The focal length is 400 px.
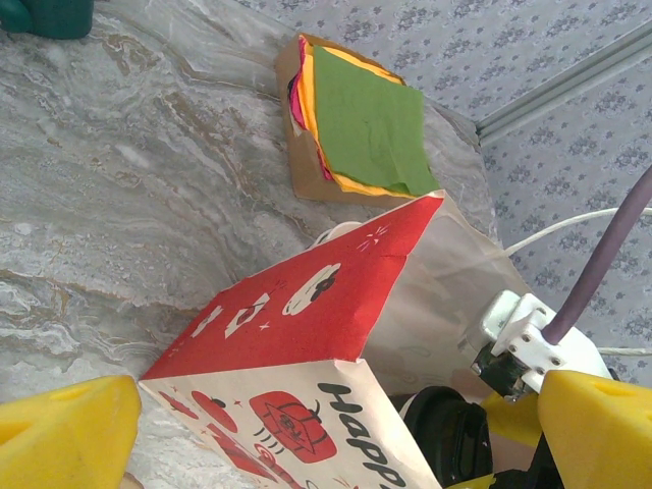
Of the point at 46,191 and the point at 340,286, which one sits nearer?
the point at 340,286

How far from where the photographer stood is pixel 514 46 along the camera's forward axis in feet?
2.29

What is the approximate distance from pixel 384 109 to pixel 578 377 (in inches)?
20.87

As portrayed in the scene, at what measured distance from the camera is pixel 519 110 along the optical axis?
0.85 m

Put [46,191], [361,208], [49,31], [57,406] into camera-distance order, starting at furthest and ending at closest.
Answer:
[361,208] > [49,31] > [46,191] > [57,406]

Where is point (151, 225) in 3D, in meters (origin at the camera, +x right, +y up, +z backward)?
(-0.169, 0.018, -0.375)

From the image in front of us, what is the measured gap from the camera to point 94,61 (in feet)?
1.27

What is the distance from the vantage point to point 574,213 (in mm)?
767

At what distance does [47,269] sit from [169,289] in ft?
0.32

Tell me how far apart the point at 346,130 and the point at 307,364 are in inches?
15.93

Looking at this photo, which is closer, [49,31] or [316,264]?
[316,264]

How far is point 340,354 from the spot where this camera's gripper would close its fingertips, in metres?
0.05

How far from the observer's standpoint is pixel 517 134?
0.88 m

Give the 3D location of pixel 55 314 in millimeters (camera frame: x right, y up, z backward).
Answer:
(-215, -54, -308)

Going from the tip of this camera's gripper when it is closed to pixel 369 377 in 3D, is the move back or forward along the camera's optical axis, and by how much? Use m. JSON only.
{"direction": "forward", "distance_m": 0.049}

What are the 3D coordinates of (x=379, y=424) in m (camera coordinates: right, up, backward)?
(0.018, -0.066, -0.146)

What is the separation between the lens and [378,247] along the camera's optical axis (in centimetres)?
19.2

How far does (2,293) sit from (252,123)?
1.000 ft

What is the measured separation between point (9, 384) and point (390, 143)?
0.47 meters

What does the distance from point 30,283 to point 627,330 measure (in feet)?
2.74

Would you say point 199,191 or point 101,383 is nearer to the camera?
point 101,383

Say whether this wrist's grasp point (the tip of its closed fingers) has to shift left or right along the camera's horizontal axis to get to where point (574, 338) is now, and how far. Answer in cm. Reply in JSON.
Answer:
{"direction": "right", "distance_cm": 11.2}

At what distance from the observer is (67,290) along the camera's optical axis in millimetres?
318

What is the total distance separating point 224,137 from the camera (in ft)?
1.50

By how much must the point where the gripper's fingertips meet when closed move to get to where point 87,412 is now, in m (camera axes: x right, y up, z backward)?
(-0.048, 0.003, 0.017)

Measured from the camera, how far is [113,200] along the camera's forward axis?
360 millimetres

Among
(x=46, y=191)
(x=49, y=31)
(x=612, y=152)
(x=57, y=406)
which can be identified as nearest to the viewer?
(x=57, y=406)
